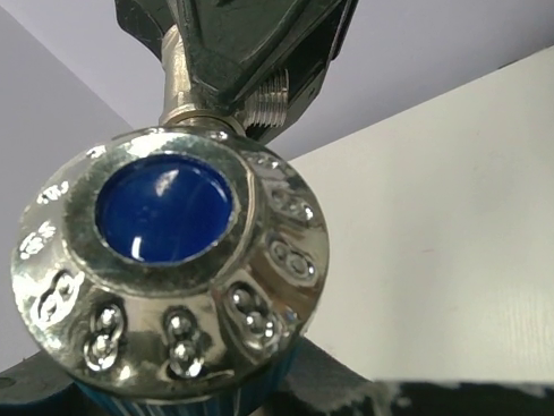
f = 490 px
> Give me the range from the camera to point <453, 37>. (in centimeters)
~82.2 cm.
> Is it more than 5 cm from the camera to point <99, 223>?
Yes.
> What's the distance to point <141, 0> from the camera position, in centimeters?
~20.1 cm.
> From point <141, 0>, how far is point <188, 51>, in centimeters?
~9.2 cm.
